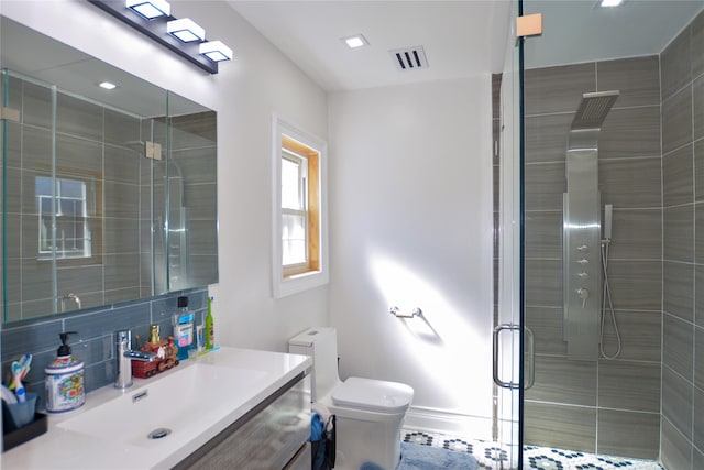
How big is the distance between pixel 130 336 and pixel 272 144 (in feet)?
4.13

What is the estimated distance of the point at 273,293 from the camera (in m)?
2.20

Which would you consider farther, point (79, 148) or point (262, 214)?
point (262, 214)

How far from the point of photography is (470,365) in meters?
2.71

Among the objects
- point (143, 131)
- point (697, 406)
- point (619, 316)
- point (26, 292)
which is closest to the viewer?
point (26, 292)

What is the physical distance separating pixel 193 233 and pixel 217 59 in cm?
74

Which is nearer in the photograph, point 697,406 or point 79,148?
point 79,148

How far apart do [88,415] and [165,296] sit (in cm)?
50

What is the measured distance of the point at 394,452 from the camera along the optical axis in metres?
2.21

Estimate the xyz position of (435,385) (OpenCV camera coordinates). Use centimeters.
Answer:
(59, 107, 279)

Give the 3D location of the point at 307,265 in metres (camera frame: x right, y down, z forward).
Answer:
(-0.33, 0.23, 2.87)

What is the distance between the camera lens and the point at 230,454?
111 cm

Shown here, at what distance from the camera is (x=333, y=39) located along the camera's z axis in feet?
7.23

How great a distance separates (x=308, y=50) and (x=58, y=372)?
2.02 m

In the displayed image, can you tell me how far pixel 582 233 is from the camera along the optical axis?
2.16m

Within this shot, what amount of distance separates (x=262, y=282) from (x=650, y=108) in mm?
2261

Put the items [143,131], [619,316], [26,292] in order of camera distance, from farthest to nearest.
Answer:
[619,316] > [143,131] > [26,292]

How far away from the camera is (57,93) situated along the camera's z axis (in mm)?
1118

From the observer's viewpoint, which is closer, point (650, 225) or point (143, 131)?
point (143, 131)

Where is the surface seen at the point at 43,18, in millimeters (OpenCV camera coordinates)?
(-864, -607, 1101)

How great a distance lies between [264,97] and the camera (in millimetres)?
2148

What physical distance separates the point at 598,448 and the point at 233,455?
211 cm

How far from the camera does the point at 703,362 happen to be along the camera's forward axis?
1784 millimetres
